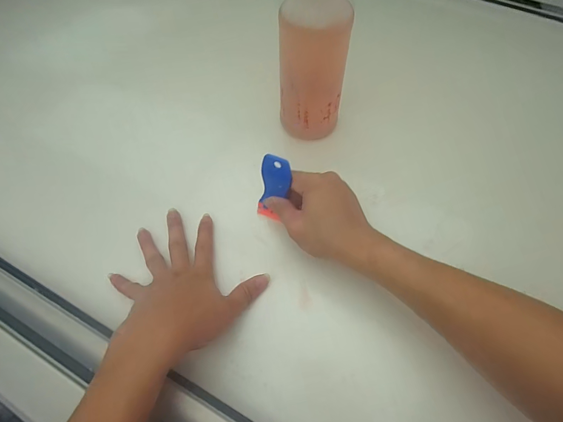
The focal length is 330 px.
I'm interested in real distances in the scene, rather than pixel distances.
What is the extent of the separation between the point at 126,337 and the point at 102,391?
0.039 metres

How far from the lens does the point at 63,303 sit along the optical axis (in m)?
0.365

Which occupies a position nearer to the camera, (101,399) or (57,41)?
(101,399)

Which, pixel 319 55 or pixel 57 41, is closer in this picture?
pixel 319 55

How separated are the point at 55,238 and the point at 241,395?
4.655 ft

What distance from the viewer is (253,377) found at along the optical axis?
0.340 meters

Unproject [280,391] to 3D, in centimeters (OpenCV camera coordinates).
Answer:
(-0.2, 18.2, 33.6)

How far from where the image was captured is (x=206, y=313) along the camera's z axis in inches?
11.85

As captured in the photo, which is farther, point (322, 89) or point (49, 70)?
point (49, 70)

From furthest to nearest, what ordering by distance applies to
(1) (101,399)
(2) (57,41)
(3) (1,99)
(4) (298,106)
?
(2) (57,41) → (3) (1,99) → (4) (298,106) → (1) (101,399)

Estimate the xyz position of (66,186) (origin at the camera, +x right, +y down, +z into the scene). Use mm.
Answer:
(-919, -104, 1417)

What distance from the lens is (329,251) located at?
335 mm

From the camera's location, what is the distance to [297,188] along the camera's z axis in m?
0.359

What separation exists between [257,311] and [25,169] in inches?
53.16

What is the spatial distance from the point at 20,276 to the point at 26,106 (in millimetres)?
1181

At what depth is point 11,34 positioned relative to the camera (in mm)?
1185

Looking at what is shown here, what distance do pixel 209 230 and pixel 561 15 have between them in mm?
885

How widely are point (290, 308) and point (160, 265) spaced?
0.156m

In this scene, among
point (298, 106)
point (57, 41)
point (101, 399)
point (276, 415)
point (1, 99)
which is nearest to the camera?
point (101, 399)

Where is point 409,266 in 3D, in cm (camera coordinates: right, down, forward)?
(11.7, 5.0, 30.4)

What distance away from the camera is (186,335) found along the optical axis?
0.281 metres

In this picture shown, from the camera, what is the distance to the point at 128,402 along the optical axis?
236mm

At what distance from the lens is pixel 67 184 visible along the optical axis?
4.670 feet
